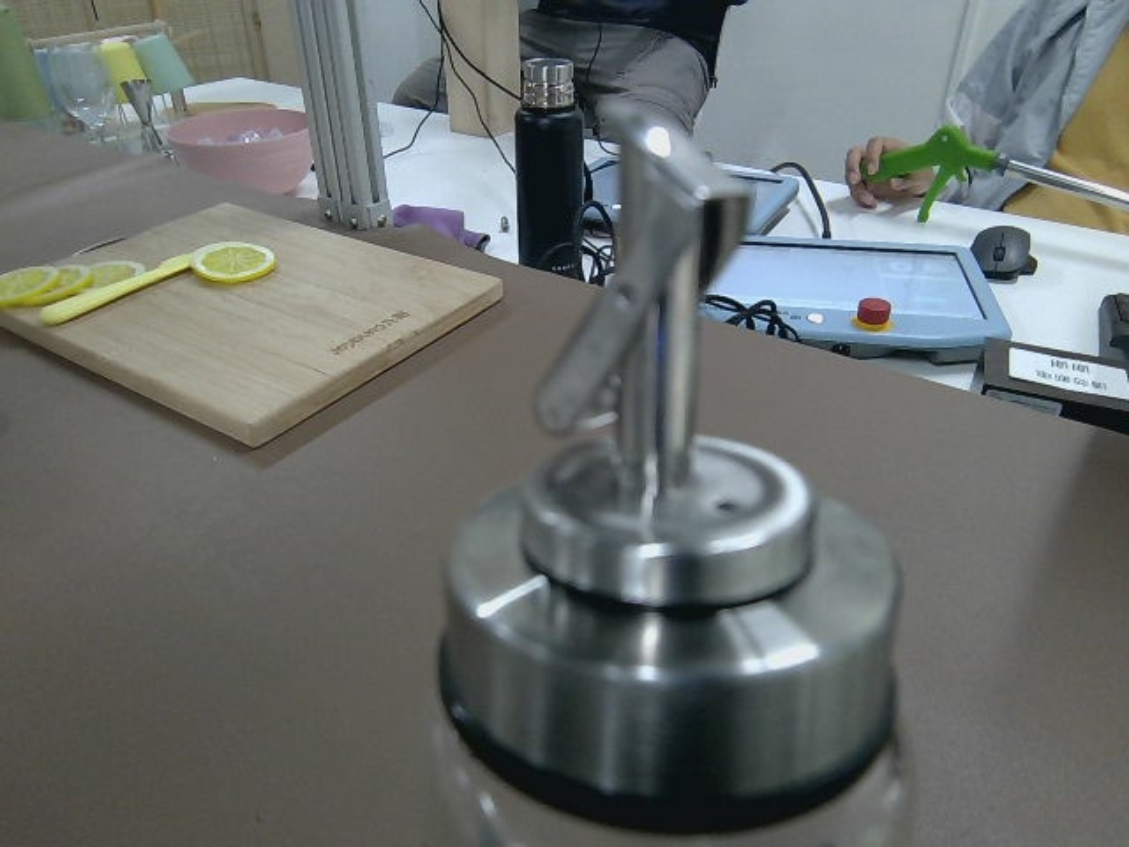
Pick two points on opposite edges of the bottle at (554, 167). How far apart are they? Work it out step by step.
True size ≈ 6.8 cm
Opposite edges: (515, 167), (583, 167)
Size in the image = 583 − 515 = 68 px
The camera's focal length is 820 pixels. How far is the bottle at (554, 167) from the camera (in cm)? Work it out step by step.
Depth = focal length × true size ÷ size in the image = 820 × 6.8 ÷ 68 = 82.0 cm
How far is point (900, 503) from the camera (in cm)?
42.3
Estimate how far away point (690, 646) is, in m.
0.184
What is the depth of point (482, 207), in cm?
110.5
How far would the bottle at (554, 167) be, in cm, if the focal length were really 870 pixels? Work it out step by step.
Depth = focal length × true size ÷ size in the image = 870 × 6.8 ÷ 68 = 87.0 cm
